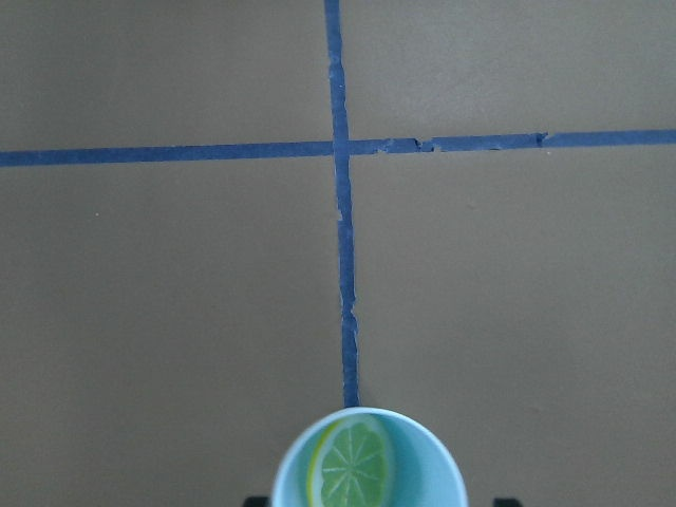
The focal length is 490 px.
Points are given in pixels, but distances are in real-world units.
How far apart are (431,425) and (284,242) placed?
0.14m

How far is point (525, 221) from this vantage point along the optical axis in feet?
0.99

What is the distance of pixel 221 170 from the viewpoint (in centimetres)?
30.5

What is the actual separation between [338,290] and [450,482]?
0.12m

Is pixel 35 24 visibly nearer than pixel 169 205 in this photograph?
No

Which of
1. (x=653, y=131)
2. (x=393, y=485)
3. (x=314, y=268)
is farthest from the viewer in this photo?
(x=653, y=131)

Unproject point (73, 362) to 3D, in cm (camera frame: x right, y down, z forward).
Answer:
(-15.4, 6.4, 28.2)

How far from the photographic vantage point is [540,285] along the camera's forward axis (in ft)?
0.97

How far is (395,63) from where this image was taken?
1.051 ft

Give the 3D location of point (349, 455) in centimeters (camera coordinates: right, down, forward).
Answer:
(0.5, 11.2, 26.8)

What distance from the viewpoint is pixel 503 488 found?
0.899 feet

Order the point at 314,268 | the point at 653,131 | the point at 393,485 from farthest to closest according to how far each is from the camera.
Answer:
the point at 653,131 > the point at 314,268 > the point at 393,485

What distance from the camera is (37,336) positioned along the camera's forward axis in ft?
0.93

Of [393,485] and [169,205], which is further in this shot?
[169,205]

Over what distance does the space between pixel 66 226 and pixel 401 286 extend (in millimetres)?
207

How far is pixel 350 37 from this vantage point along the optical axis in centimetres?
32.3

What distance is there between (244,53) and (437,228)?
0.556 ft

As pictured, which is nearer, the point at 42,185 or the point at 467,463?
the point at 467,463

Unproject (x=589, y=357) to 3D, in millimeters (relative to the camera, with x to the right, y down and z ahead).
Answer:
(148, 62, 288)

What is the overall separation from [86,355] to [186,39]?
20.8 cm

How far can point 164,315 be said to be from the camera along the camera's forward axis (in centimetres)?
28.8

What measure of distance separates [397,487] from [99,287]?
20.4 cm

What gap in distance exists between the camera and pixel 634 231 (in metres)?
0.30
